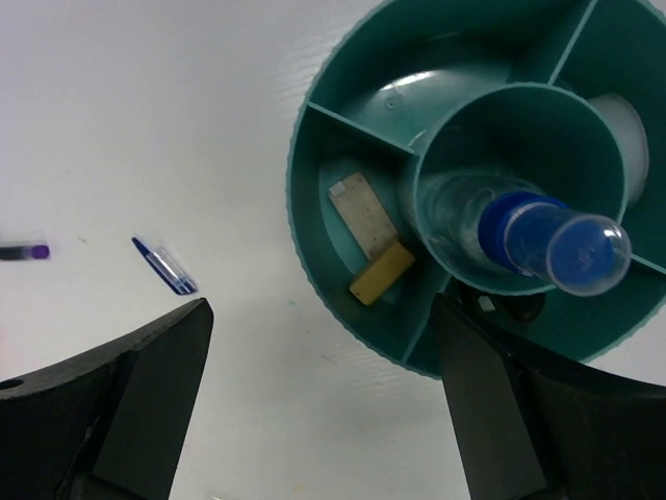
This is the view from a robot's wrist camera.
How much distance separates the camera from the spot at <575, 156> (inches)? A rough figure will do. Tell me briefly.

The camera is 5 inches from the spot at <575, 156>.

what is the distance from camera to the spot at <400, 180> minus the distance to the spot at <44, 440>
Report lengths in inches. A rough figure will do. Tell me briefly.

Roughly 4 inches.

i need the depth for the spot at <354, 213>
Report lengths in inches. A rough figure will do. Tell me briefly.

It's 8 inches away.

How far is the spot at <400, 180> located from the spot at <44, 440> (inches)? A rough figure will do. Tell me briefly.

Close to 6 inches.

